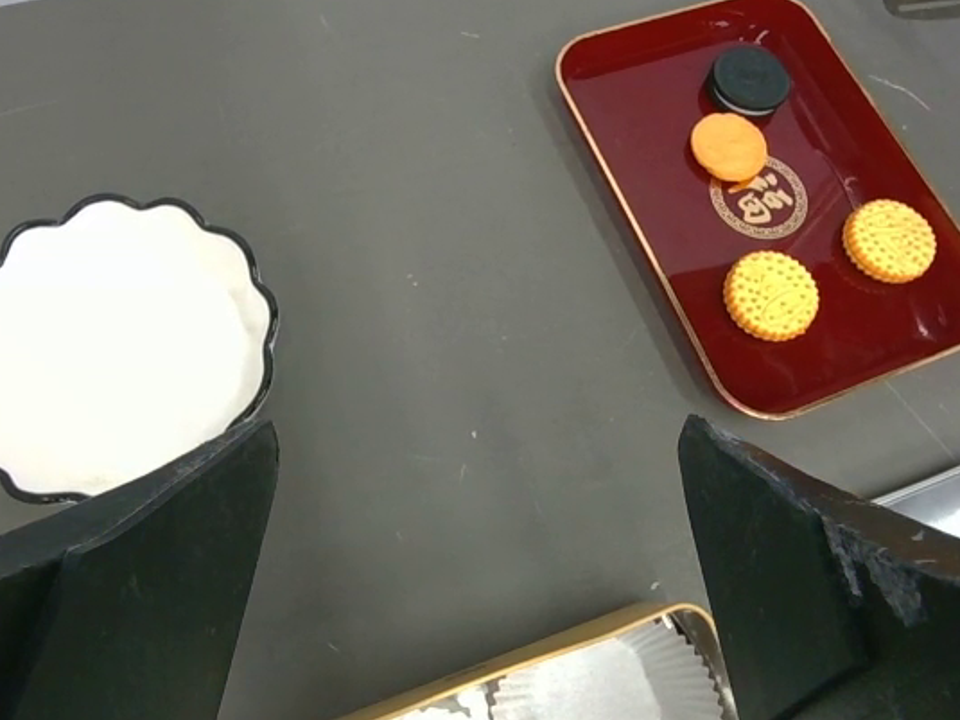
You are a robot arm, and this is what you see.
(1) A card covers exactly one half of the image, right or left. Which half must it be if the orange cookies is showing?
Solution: Left.
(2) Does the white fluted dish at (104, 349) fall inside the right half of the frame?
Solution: No.
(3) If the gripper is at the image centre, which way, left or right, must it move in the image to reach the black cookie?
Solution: Right.
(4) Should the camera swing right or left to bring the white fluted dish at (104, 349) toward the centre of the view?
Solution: Left.
